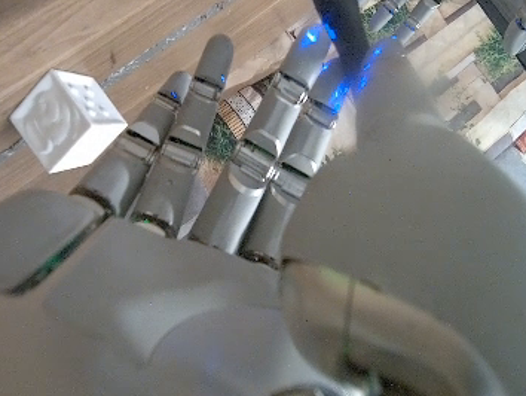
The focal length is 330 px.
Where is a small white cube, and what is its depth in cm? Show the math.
Location: (67, 119)
Edges: (29, 147), (103, 92)
Size in the image = sqrt((103 - 29)^2 + (147 - 92)^2) = 92 px
Real size ≈ 7.1 cm
Distance from the camera = focal length * real size / size in the image = 330 * 7.1 / 92 = 25.5 cm
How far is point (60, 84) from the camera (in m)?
0.246
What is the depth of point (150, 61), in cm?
35.3
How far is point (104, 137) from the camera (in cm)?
27.9
